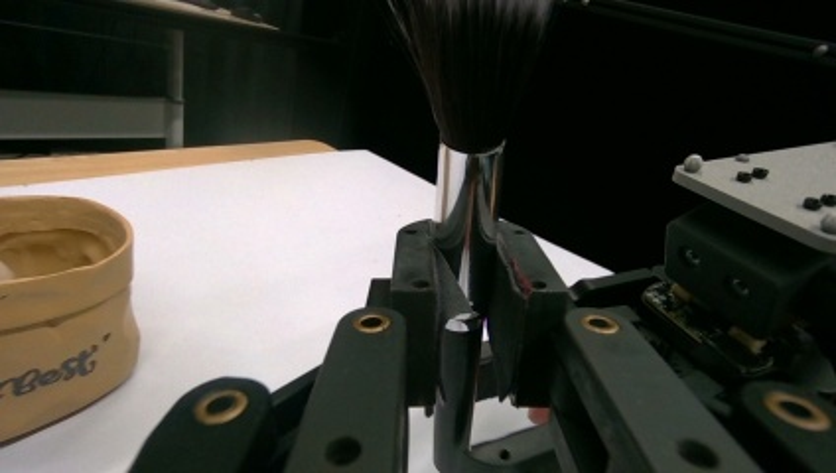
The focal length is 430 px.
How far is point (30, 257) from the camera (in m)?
0.196
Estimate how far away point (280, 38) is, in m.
1.274
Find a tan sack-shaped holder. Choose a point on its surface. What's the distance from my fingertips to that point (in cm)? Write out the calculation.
Where the fingertips would meet: at (455, 265), depth: about 11.4 cm
Tan sack-shaped holder: at (68, 322), depth: about 16.3 cm
Forward = object depth - fingertip depth = 16.3 - 11.4 = 4.9 cm
Right of the fingertips: about -14.5 cm
Down from the fingertips: about 2.5 cm
Total distance = sqrt(forward^2 + right^2 + down^2) = sqrt(4.9^2 + (-14.5)^2 + 2.5^2) = 15.5 cm
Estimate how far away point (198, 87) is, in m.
1.700
